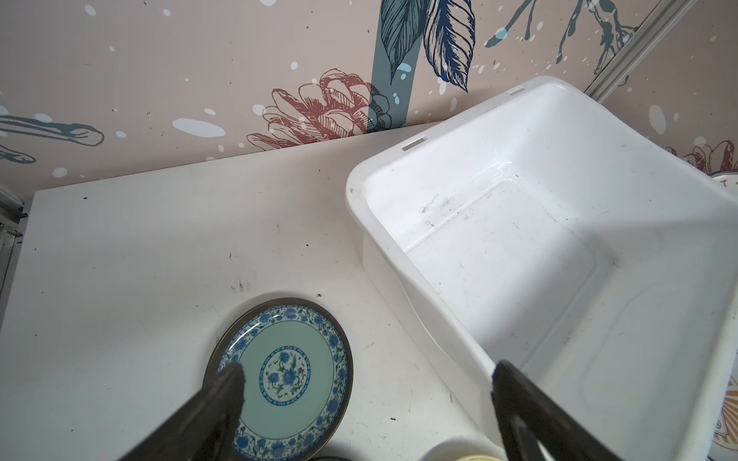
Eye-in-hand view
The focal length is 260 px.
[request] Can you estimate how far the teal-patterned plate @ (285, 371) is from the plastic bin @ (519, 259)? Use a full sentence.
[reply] The plastic bin @ (519, 259) and the teal-patterned plate @ (285, 371) sit about 0.359 metres from each other.
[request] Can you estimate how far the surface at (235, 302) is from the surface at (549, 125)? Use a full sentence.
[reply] The surface at (549, 125) and the surface at (235, 302) sit about 0.539 metres from each other.
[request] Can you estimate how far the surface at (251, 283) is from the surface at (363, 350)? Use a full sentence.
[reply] The surface at (363, 350) and the surface at (251, 283) sit about 0.162 metres from each other.
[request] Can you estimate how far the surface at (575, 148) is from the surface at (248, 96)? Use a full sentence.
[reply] The surface at (248, 96) and the surface at (575, 148) sit about 0.515 metres from each other.
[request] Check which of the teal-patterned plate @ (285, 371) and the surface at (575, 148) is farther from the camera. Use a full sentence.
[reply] Looking at the teal-patterned plate @ (285, 371) and the surface at (575, 148), the one further back is the surface at (575, 148).
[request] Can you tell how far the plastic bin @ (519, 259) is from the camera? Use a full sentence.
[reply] Along the camera's viewing axis, the plastic bin @ (519, 259) is 0.399 metres out.
